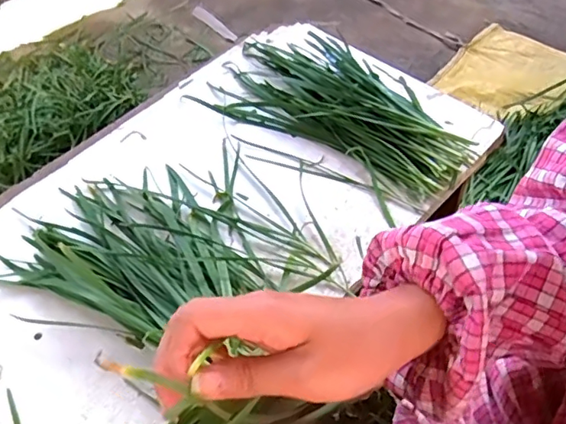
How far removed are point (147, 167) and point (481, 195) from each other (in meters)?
0.516

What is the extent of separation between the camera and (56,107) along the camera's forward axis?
99.5 centimetres

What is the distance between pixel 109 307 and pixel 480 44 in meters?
0.936

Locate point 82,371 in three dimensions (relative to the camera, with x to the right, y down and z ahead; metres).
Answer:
(-0.188, 0.150, 0.510)

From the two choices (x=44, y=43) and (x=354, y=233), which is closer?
(x=354, y=233)

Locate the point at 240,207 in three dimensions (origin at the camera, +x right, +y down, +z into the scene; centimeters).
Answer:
(-4.7, -0.5, 59.5)

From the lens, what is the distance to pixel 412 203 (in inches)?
22.61

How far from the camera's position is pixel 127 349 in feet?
1.708

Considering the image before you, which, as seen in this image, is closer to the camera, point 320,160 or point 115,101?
point 320,160

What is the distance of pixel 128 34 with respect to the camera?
124.1 cm

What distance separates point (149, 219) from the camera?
0.594 meters

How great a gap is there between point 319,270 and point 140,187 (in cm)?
23.7

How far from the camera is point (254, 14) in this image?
3.992ft

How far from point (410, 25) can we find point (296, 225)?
2.536 feet

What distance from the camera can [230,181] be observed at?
616 millimetres

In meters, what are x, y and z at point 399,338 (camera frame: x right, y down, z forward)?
(0.051, 0.056, 0.232)

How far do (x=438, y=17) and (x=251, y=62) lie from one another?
62.8 centimetres

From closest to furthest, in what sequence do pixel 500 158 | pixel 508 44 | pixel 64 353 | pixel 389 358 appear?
pixel 389 358 < pixel 64 353 < pixel 500 158 < pixel 508 44

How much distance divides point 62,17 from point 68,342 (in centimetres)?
103.0

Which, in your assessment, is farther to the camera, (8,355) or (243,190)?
(243,190)

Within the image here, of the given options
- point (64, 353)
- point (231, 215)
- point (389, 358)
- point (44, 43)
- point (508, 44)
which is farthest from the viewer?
point (44, 43)

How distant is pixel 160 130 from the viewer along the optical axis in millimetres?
681

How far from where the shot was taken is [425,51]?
3.629 ft
